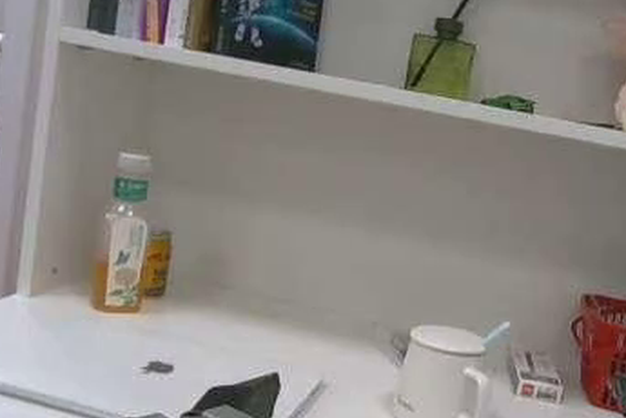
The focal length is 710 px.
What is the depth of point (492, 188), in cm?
104.6
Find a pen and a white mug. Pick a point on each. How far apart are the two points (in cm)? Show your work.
Pen: pixel (300, 408), depth: about 71.6 cm
White mug: pixel (441, 377), depth: about 71.5 cm
Offset across the image: about 14.6 cm
Depth offset = 71.6 - 71.5 = 0.1 cm
Distance = sqrt(offset across the image^2 + depth offset^2) = sqrt(14.6^2 + 0.1^2) = 14.6 cm
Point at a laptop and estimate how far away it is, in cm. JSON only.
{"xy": [62, 393], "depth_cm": 64.2}
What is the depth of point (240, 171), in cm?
109.3
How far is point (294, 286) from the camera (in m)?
1.101
